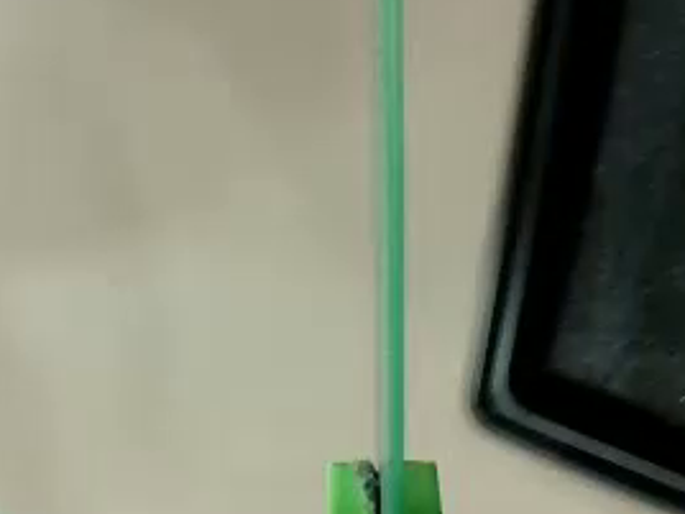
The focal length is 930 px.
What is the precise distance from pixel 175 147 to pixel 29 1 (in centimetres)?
12.7

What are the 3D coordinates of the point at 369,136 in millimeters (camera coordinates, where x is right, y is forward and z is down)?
(8, 284, -37)

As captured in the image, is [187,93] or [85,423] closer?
[187,93]

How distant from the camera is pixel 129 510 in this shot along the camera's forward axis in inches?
16.02

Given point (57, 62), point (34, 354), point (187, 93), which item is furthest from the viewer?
point (34, 354)

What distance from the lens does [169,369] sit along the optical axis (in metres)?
0.37

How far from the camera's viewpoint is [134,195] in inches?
14.44

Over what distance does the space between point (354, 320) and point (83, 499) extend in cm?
21.3

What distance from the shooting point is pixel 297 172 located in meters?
0.31

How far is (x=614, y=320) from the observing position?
0.23 metres

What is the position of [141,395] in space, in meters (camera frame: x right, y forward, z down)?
(-0.086, 0.384, 0.059)

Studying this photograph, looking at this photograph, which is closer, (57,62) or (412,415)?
(412,415)

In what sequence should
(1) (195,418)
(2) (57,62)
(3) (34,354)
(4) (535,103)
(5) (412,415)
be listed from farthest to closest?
(3) (34,354) → (2) (57,62) → (1) (195,418) → (5) (412,415) → (4) (535,103)

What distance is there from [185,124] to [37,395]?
18.7 cm

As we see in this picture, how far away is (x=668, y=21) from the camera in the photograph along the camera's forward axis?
0.20m

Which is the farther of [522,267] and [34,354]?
[34,354]

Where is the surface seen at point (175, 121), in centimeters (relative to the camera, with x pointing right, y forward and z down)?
(-6.4, 34.5, -5.2)

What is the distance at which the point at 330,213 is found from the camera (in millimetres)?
299

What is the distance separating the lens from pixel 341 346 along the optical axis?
0.30 m

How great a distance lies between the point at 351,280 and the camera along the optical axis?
11.73 inches

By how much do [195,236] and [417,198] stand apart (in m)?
0.11

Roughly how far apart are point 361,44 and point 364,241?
2.44 inches

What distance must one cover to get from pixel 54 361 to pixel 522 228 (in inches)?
11.01
